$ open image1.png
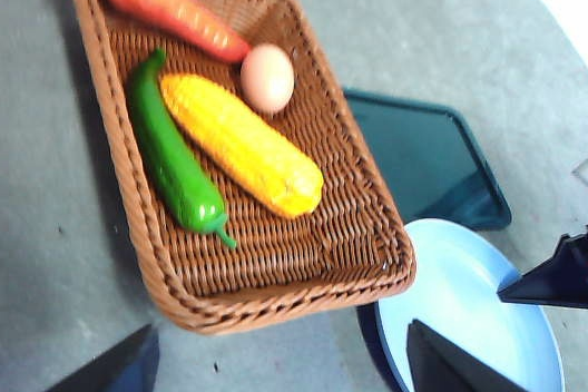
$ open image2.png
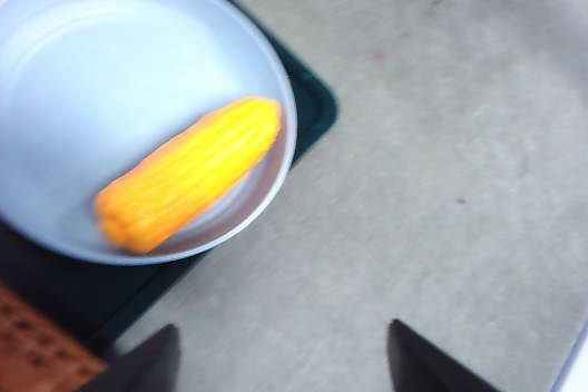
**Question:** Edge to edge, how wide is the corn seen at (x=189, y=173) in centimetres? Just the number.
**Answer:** 4.6

